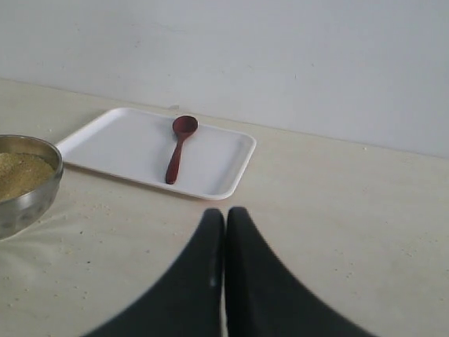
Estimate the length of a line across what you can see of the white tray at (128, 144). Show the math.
Actual size ≈ 26.1 cm
Edges: (75, 132), (243, 170)
Size in the image = √((243 - 75)² + (170 - 132)²) = 172 px
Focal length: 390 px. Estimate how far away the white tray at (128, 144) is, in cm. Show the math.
Depth = focal length × actual size / size in the image = 390 × 26.1 / 172 = 59.2 cm
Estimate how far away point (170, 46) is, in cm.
67.8
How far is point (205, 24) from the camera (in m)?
0.647
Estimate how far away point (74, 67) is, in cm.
73.9
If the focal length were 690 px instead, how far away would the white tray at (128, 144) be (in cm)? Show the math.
Depth = focal length × actual size / size in the image = 690 × 26.1 / 172 = 104.7 cm
